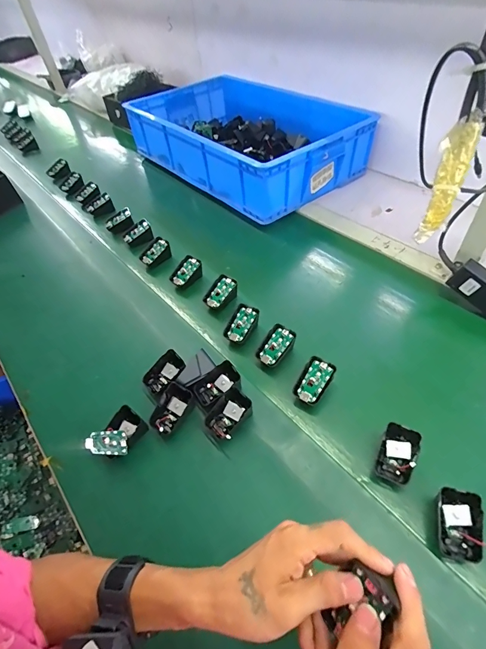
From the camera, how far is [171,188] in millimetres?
1193

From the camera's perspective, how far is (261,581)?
0.839 ft

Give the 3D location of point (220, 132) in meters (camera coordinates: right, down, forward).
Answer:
(-0.074, -0.634, 1.151)

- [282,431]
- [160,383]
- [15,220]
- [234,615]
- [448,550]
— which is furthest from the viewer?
[15,220]

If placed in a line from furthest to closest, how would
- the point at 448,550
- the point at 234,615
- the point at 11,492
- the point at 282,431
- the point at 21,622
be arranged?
the point at 11,492 → the point at 282,431 → the point at 448,550 → the point at 21,622 → the point at 234,615

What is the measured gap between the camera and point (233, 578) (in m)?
0.267

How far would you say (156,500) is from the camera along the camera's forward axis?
1.525ft

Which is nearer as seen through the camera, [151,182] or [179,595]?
[179,595]

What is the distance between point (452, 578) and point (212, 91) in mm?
1450

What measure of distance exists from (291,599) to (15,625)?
8.89 inches

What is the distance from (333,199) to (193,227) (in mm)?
551

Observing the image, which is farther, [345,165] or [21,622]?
[345,165]

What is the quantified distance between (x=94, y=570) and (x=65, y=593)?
0.094ft

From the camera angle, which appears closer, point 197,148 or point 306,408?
point 306,408

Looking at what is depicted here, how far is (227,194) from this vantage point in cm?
86.9

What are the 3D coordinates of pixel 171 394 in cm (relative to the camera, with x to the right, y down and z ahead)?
(-10.7, 10.4, 51.9)

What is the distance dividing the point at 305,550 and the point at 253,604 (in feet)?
0.171

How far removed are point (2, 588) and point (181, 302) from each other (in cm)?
48.6

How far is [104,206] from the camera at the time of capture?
0.939 m

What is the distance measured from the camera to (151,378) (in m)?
0.554

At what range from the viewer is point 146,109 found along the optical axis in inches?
44.48

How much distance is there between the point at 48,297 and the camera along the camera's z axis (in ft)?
2.509

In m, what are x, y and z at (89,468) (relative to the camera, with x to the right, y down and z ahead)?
(-0.210, 0.197, 0.476)
